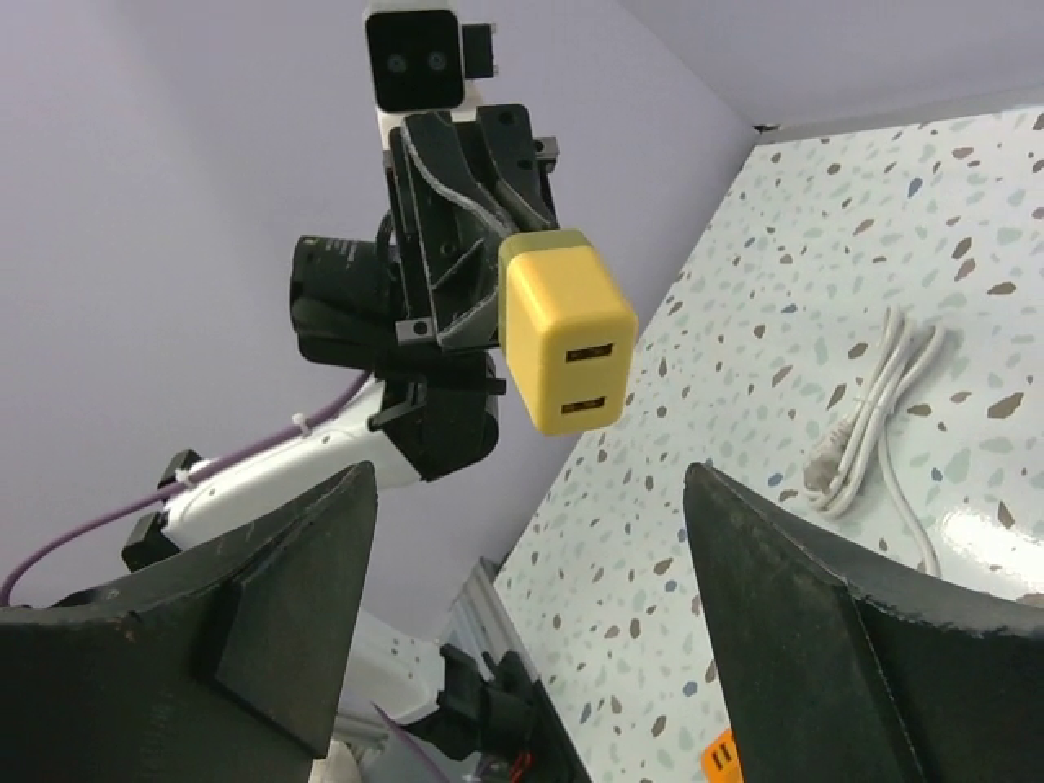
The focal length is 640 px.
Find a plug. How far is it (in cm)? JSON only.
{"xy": [566, 318], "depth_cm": 15.1}
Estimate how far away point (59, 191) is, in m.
0.670
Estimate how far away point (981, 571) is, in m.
0.405
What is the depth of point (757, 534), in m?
0.100
